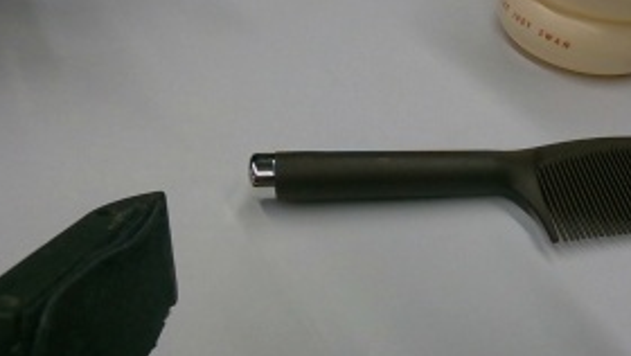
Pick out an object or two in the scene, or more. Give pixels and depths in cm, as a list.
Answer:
- holder [614,1]: 21.5 cm
- comb [422,174]: 18.9 cm

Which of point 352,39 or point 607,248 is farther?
point 352,39

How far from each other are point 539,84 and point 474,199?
0.09 m

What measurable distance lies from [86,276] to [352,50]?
0.23 m

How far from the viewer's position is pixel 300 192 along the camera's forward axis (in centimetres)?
19.0

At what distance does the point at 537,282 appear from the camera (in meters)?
0.17

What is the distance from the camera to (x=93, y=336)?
66 millimetres

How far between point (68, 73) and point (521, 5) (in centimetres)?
24.1

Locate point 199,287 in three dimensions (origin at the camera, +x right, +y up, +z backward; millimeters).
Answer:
(-40, -39, -178)

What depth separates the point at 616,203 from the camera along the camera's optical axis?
183 mm

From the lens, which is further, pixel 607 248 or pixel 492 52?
pixel 492 52

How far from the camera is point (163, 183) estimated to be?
0.695ft

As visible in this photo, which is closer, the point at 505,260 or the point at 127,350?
the point at 127,350

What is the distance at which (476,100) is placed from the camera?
243 millimetres

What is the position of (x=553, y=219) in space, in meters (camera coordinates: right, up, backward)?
(0.092, -0.016, -0.180)

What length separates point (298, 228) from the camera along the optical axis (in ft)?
0.63

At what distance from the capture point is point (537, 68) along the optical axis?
0.850ft

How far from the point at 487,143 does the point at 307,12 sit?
14.7 cm
